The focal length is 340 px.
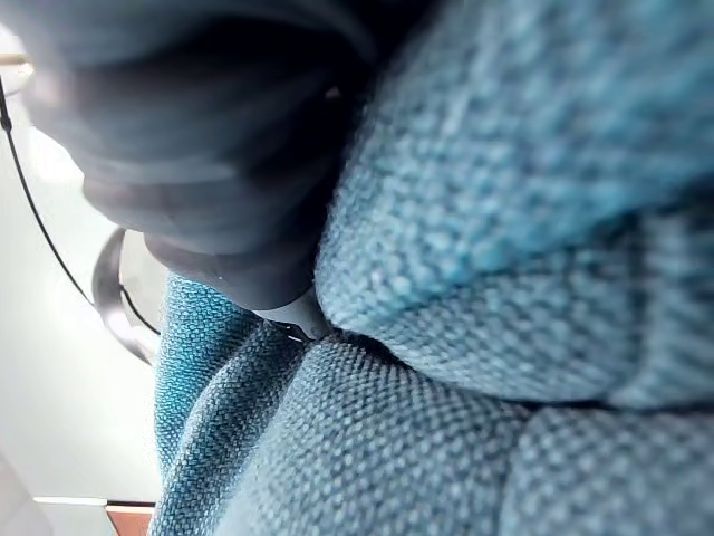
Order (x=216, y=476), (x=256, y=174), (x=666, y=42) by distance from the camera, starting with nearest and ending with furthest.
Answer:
(x=666, y=42) → (x=256, y=174) → (x=216, y=476)

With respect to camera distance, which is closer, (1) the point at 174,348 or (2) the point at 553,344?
(2) the point at 553,344

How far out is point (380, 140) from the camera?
0.162 feet

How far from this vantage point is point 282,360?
0.087 meters

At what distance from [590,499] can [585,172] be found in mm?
38

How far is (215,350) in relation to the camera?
9.7cm

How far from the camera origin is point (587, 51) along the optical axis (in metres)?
0.033

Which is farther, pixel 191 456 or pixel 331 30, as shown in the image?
pixel 191 456

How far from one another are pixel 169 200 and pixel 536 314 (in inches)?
2.25

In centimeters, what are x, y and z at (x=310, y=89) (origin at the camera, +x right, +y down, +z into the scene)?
(-0.6, -3.0, 5.3)

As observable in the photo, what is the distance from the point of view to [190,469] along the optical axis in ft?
0.272

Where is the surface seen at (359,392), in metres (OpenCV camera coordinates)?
(0.002, 0.021, 0.063)

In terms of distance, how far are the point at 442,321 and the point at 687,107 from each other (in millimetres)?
36

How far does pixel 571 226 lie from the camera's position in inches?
1.56

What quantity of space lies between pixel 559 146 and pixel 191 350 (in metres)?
0.097

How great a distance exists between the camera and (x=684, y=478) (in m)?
0.037

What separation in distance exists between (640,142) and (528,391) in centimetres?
3.5

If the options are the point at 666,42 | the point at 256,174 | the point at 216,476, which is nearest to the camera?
the point at 666,42

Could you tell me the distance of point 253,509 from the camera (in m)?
0.062

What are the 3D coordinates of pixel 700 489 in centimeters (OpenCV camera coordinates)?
(3.9, 2.3, 3.6)

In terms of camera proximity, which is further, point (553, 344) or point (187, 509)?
point (187, 509)

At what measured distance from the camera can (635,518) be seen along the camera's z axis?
0.120ft
